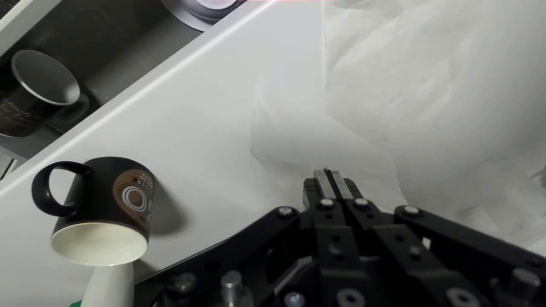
Q: Tell me the distance from the viewpoint to the black mug seen at 103,200.
(A) 761 mm (B) 469 mm (C) 288 mm (D) 177 mm
A: (C)
Q: What's the straight distance from the surface at 234,242 over to the black mug seen at 103,200?
(A) 242 mm (B) 117 mm
A: (A)
Q: Give the depth of the surface at 169,213 relative to the camera.
(A) 120 mm (B) 226 mm (C) 425 mm (D) 64 mm
A: (C)
Q: How far from the camera would you say the surface at 408,111 is?
(A) 38 mm (B) 81 mm (C) 171 mm (D) 362 mm
A: (D)
Q: How far away does the surface at 140,22 sit from the point where this was shot?
(A) 202 mm (B) 419 mm
A: (B)
Q: i need the depth for the surface at 47,82
(A) 251 mm (B) 415 mm
A: (B)
Q: Need to know if the surface at 307,108 is further from the camera than the surface at 234,242.
(A) No (B) Yes
A: (B)
Q: Let me know whether the surface at 475,149 is farther from the camera than 300 mm.
(A) No (B) Yes
A: (B)
